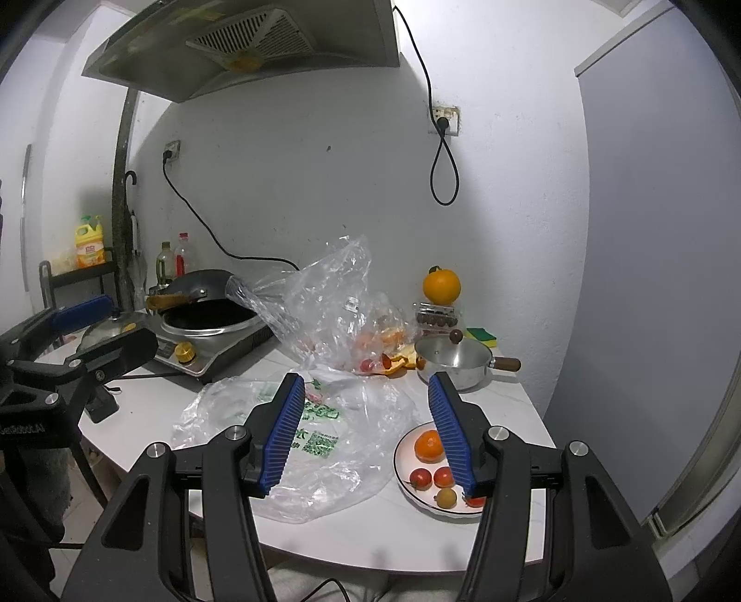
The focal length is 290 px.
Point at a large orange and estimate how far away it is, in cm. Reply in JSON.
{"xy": [442, 286], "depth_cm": 67.3}
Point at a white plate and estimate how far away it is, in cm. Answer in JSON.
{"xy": [410, 447], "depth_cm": 35.9}
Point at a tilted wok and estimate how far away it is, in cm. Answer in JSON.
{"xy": [210, 282], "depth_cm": 65.9}
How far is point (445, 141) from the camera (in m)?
0.694
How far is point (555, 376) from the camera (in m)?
0.812
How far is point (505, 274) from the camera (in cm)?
76.4
